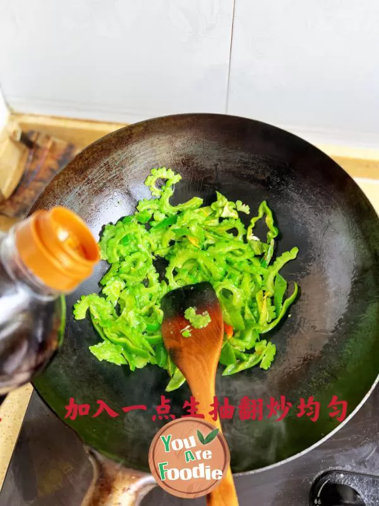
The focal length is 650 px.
Prompt: check: width of the orange bottle cap < 3 in? True or false?
Response: true

Prompt: How wide is the green vegetable in wok, so I know how far to open the claw (inches)? Reply in plain English.
Response: Around 7.3 in across.

Prompt: Is it the green vegetable in wok or the orange bottle cap that's farther from the camera? Reply in plain English.
Response: My answer is the green vegetable in wok.

